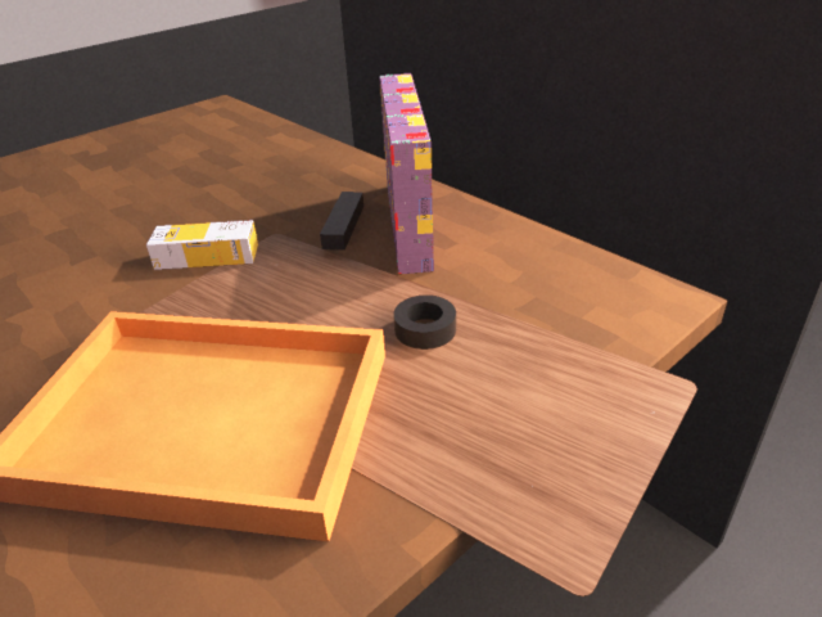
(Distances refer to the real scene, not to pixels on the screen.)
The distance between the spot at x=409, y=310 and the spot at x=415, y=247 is 8.9cm.
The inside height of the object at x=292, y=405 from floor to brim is 2.1cm.
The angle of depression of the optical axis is 36 deg.
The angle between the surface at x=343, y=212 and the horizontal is 1 deg.
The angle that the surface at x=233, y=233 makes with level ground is 2 deg.
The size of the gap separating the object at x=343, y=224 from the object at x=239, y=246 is 7.2cm.
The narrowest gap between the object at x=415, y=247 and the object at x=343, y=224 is 3.1cm.
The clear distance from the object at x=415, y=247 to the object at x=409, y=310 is 6.8cm.
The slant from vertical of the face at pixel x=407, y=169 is 0 deg.
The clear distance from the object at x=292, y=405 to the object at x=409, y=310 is 2.3cm.
